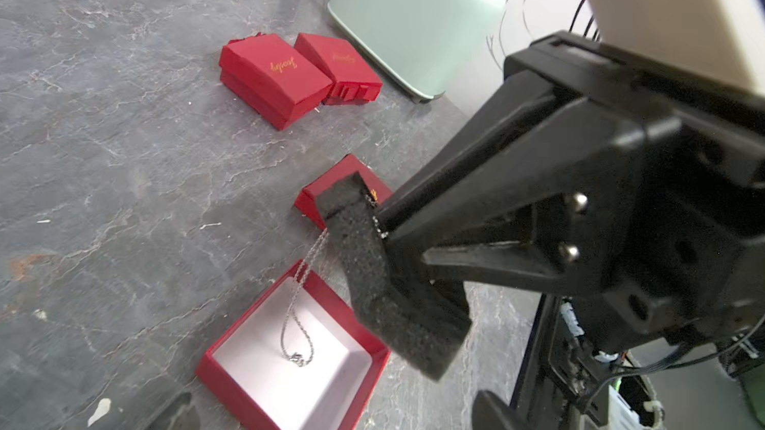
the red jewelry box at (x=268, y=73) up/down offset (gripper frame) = up: 4.8 centimetres
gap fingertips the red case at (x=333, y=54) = 38.9 centimetres
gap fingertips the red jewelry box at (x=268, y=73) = 28.6 centimetres
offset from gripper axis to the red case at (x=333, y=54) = left: 0.2 centimetres, then up: 5.5 centimetres
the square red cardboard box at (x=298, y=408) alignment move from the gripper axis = left: 2.1 centimetres, then down: 10.2 centimetres
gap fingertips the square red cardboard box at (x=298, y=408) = 12.5 centimetres
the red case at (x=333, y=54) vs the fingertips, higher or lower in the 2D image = higher
